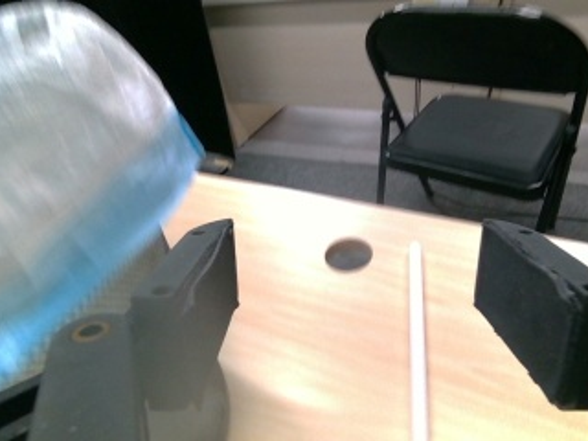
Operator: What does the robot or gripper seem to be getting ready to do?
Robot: Pick up the thin white stick
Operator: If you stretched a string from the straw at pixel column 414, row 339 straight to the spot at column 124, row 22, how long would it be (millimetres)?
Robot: 1639
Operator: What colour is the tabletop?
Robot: The tabletop is a light wood colour, like pale tan.
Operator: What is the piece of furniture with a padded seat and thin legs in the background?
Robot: It is a folding chair.
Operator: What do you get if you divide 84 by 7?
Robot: Dividing 84 by 7 gives 12.
